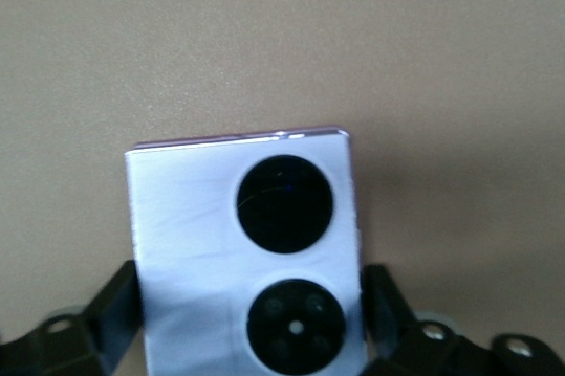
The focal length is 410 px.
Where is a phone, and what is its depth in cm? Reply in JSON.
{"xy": [246, 234], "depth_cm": 13.1}
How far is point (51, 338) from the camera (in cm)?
10.3
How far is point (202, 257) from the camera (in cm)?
13.2
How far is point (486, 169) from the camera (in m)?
0.14
